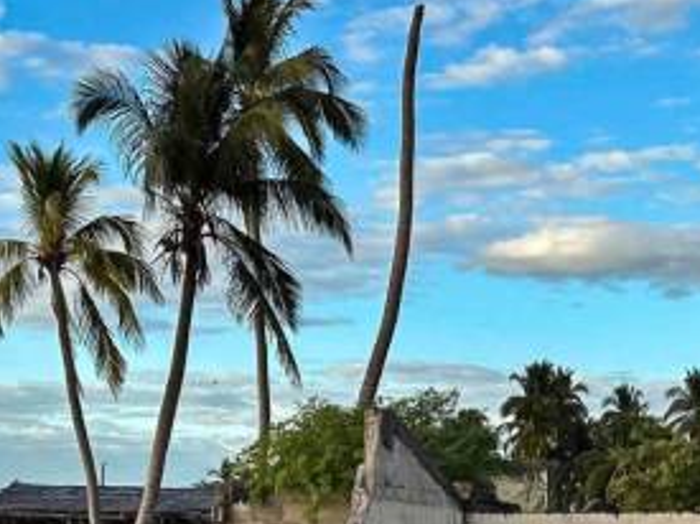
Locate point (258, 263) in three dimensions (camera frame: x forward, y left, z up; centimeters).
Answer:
(2571, 146, -2)

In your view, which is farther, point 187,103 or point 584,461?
point 584,461

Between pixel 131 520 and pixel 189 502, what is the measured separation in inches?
143

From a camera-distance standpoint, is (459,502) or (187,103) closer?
(459,502)

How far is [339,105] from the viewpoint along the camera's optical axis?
26.8 meters

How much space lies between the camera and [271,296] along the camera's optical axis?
26.2 metres

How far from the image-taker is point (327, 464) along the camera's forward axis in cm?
1918

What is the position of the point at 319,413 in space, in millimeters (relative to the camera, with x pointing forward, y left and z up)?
(20201, 382, -1894)

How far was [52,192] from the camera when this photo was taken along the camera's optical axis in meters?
28.3

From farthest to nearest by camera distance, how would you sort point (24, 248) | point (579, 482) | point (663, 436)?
1. point (579, 482)
2. point (24, 248)
3. point (663, 436)

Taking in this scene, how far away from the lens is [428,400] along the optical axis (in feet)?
78.4

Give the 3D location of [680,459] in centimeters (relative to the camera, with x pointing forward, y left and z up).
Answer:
(2052, -421, -251)

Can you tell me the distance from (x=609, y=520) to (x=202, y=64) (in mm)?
10897

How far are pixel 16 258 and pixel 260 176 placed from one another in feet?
18.8

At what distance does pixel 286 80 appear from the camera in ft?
86.5

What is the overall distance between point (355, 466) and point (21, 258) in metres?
11.3

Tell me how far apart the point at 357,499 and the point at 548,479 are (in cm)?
1619

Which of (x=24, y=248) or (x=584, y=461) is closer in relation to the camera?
(x=24, y=248)

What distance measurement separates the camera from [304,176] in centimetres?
2597

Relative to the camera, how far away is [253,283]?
25847 mm

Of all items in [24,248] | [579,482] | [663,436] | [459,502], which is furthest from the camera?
[579,482]

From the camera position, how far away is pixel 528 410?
5770 centimetres

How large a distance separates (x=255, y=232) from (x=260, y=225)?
6.1 inches
